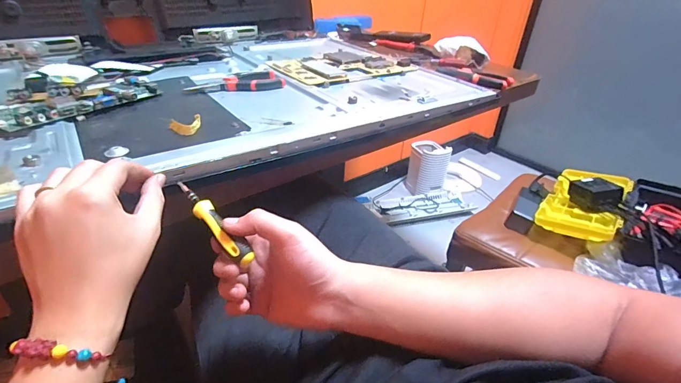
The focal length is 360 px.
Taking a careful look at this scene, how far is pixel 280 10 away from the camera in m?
0.98

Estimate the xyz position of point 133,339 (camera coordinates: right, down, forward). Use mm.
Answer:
(-365, 261, 633)

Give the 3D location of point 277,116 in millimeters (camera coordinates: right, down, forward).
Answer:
(-89, -106, 506)

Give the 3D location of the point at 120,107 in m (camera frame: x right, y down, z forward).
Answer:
(-0.305, -0.117, 0.499)

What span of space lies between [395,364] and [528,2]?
2019mm

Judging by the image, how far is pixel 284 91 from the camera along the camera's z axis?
60.0cm

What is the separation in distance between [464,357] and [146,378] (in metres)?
0.58

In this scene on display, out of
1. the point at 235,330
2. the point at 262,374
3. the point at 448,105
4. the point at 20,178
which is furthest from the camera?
the point at 448,105

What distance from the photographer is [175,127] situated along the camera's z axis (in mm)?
443

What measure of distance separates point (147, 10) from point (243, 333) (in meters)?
0.74

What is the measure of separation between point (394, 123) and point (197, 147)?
27.2 cm

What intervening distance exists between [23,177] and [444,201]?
4.732ft

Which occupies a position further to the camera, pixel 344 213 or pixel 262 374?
pixel 344 213

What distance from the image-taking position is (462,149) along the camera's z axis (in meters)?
2.04

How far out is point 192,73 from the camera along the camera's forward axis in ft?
2.16

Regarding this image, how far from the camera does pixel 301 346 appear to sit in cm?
39.4

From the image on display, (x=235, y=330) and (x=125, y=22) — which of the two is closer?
(x=235, y=330)

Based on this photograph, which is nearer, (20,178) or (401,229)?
(20,178)

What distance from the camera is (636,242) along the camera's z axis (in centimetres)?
65.6

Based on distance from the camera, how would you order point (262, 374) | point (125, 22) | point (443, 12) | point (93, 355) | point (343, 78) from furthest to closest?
1. point (443, 12)
2. point (125, 22)
3. point (343, 78)
4. point (262, 374)
5. point (93, 355)

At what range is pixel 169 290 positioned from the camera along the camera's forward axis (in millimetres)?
681

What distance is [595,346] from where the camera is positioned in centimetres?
27.4

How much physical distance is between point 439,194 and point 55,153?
1.42m
